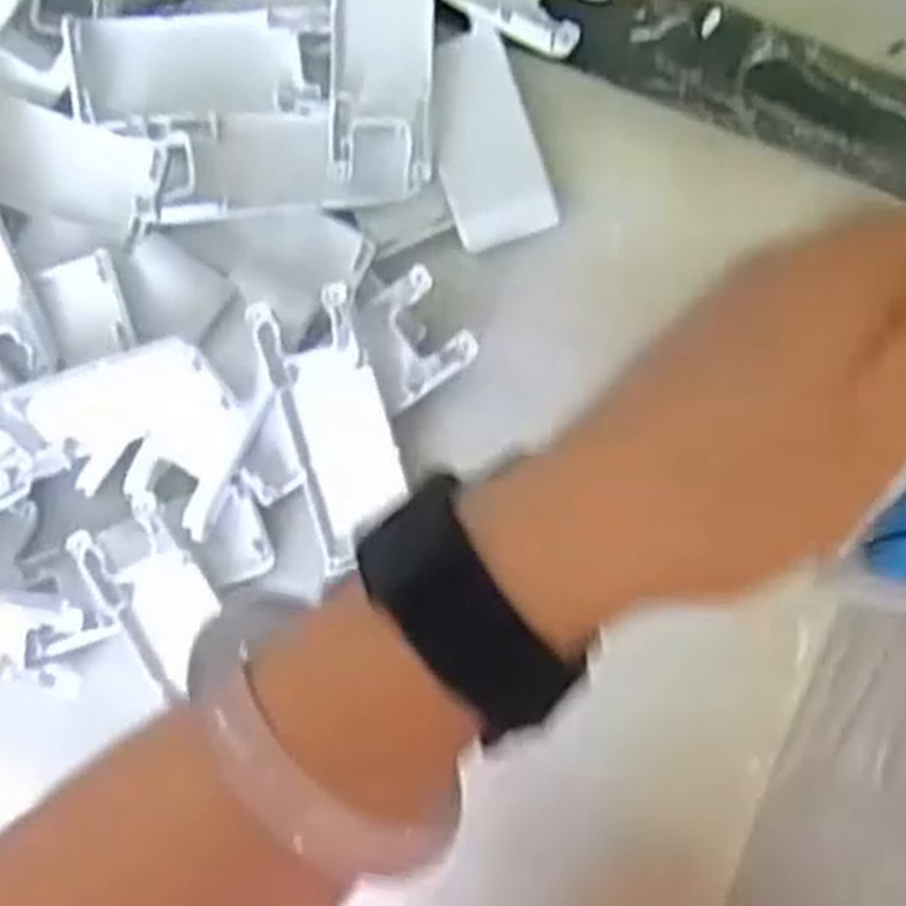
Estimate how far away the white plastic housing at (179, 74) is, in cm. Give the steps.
Edges: (71, 73), (302, 56)
Real size ≈ 8.8 cm
Size in the image = √((302 − 71)² + (73 − 56)²) = 232 px
Focal length ≈ 1270 px
Distance from the camera = focal length × real size ÷ size in the image = 1270 × 8.8 ÷ 232 = 48.2 cm
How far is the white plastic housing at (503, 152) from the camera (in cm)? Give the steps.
Edges: (446, 41), (515, 240)
Real size ≈ 8.1 cm
Size in the image = √((515 − 446)² + (240 − 41)²) = 211 px
Distance from the camera = focal length × real size ÷ size in the image = 1270 × 8.1 ÷ 211 = 48.8 cm
